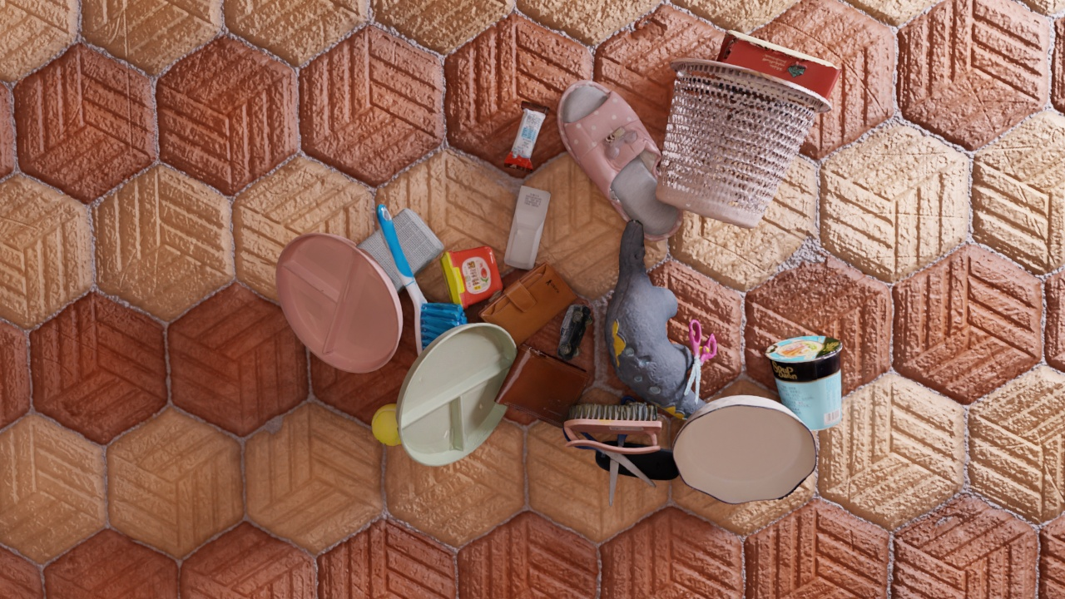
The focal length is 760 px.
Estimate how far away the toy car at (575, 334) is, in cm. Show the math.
Opposite edges: (585, 304), (560, 358)
True span parallel to the image plane ~ 9.2 cm
Span in pixels = sqrt((585 - 560)**2 + (358 - 304)**2) = 60 px
Depth = focal length * true span / span in pixels = 760 * 9.2 / 60 = 116.5 cm
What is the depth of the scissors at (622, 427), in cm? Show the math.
Opposite edges: (610, 404), (610, 505)
True span parallel to the image plane ~ 15.6 cm
Span in pixels = 505 - 404 = 101 px
Depth = focal length * true span / span in pixels = 760 * 15.6 / 101 = 117.4 cm
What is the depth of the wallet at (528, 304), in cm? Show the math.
Opposite edges: (485, 322), (553, 267)
True span parallel to the image plane ~ 13.2 cm
Span in pixels = sqrt((553 - 485)**2 + (322 - 267)**2) = 87 px
Depth = focal length * true span / span in pixels = 760 * 13.2 / 87 = 115.3 cm
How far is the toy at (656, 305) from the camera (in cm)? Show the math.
Opposite edges: (628, 221), (685, 418)
True span parallel to the image plane ~ 30.8 cm
Span in pixels = sqrt((685 - 628)**2 + (418 - 221)**2) = 205 px
Depth = focal length * true span / span in pixels = 760 * 30.8 / 205 = 114.2 cm
